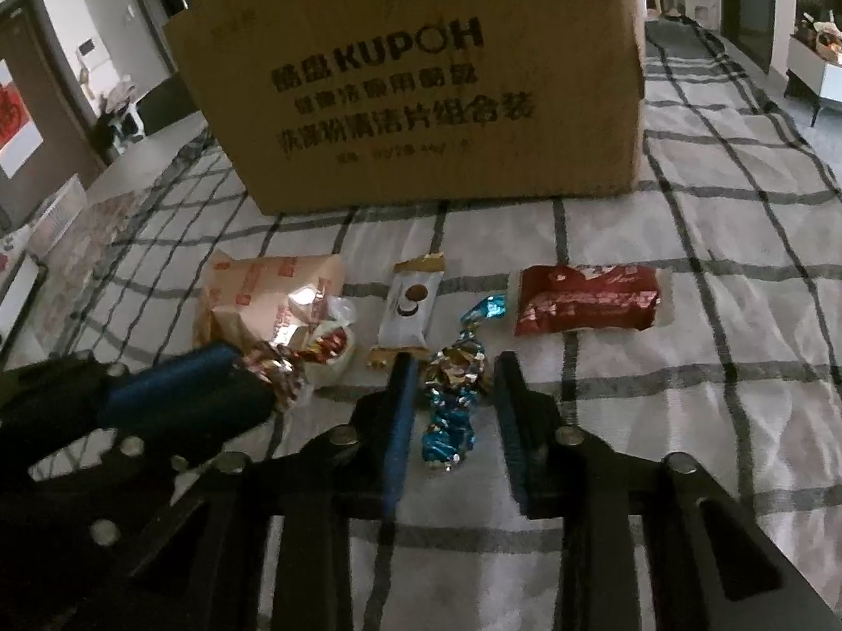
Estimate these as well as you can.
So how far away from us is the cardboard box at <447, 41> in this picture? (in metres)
About 0.131 metres.
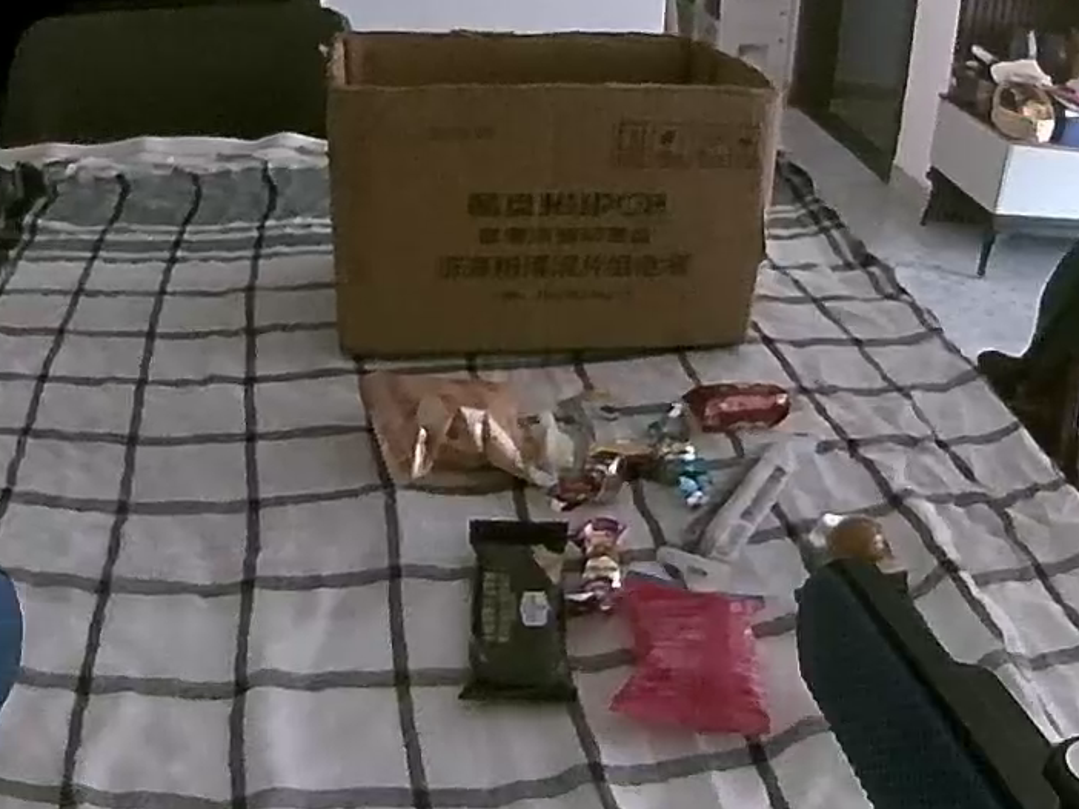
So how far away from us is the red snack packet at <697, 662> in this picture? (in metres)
About 0.300 metres.
